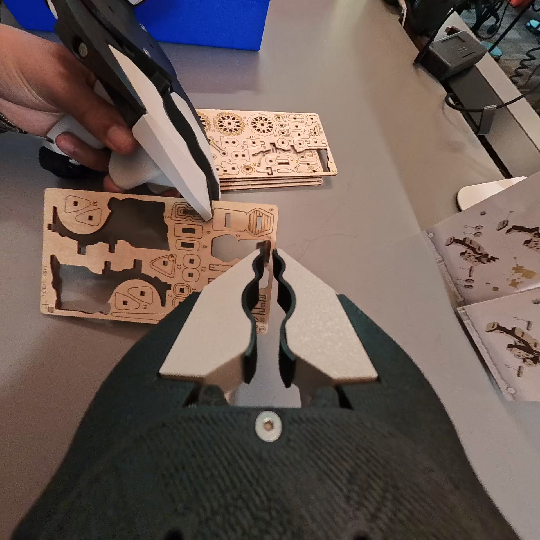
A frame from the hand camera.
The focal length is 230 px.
(1) The grey table at pixel (365, 189) nearer to the lens than the partly emptied wooden parts sheet at pixel (131, 257)?
Solution: No.
(2) Distance of the blue bin at pixel (204, 23) from the lens?
Solution: Around 0.269 metres.
(3) Give the depth of the spot at (389, 240) relative to the camera.
Solution: Around 0.248 metres.
(4) In this picture, how far from the camera is the spot at (227, 5)?
Solution: Around 0.256 metres.
(5) what is distance of the spot at (157, 347) to the camera
Solution: Around 0.072 metres.
(6) How far is the spot at (313, 51) from where the picture was taken?
Solution: Around 0.334 metres.
(7) How far from the camera would you say the spot at (308, 511) is?
Solution: Around 0.039 metres.
